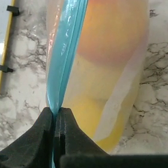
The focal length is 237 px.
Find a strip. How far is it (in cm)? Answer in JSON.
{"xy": [69, 39], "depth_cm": 13.1}
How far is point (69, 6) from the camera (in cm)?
13.0
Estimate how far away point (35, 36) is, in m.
0.54
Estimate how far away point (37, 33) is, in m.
0.54
